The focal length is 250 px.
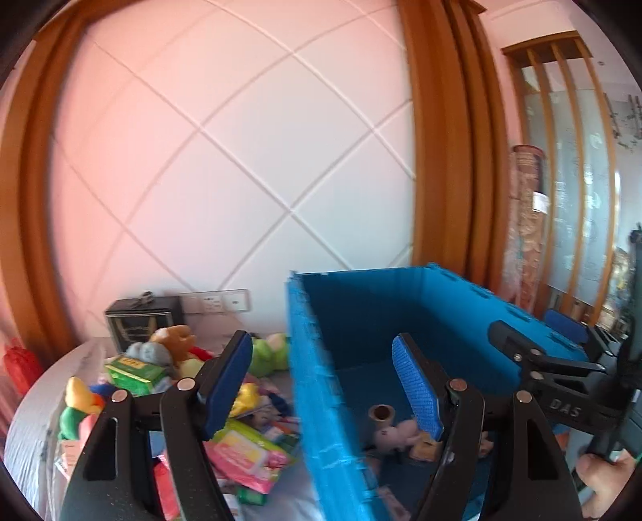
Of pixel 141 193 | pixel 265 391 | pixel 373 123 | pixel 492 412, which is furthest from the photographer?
pixel 373 123

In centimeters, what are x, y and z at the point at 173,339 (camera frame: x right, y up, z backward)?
(-34.4, -16.0, -49.0)

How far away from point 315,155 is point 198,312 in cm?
66.3

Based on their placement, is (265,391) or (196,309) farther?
(196,309)

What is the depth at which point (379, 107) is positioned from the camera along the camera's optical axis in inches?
28.70

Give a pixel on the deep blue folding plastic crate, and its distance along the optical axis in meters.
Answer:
(321,401), 0.215 meters

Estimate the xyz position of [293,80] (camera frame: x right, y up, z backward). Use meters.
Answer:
(-0.090, 0.639, -0.640)

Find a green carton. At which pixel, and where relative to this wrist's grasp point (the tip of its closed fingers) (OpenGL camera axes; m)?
(135, 371), offset (-0.374, -0.168, -0.234)

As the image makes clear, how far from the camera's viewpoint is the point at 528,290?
35.54 inches

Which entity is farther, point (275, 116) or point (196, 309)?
point (196, 309)

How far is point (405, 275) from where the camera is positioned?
0.643 meters

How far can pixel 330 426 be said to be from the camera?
7.23 inches

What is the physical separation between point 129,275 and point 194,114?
0.597 metres

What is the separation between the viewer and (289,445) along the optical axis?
402 millimetres

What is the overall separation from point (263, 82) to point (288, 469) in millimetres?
1045

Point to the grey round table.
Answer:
(32, 425)

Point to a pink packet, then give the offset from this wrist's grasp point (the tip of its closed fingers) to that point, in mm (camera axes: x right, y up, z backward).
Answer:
[251,453], offset (-123, -293, -210)

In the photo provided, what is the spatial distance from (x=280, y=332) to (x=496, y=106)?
4.260ft

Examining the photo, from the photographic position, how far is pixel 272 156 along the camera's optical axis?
0.710 meters

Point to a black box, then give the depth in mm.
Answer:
(141, 325), 614 mm

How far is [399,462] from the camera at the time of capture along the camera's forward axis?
0.358 metres

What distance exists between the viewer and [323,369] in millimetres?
246

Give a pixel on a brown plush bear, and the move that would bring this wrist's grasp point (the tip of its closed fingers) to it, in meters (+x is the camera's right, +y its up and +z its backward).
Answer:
(175,339), offset (-0.341, -0.126, -0.363)
